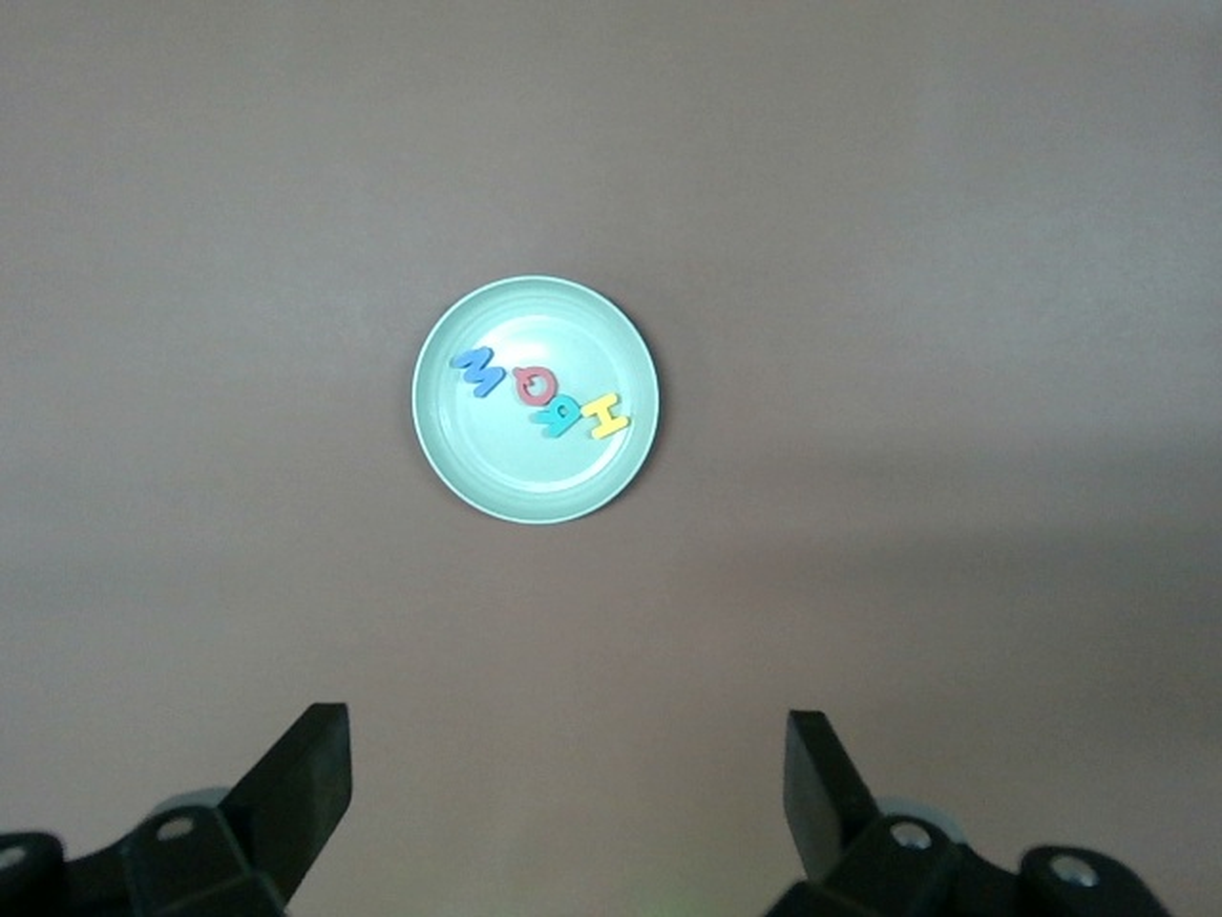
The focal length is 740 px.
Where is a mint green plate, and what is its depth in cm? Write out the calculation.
Location: (489, 447)
Edges: (535, 277), (535, 522)
Apparent span = 522 - 277 = 245 px
Actual span ≈ 19.9 cm
Depth = focal length · actual span / apparent span = 740 · 19.9 / 245 = 60.1 cm
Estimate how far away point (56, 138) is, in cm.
60.0
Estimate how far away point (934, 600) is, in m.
0.636
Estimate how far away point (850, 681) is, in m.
0.647
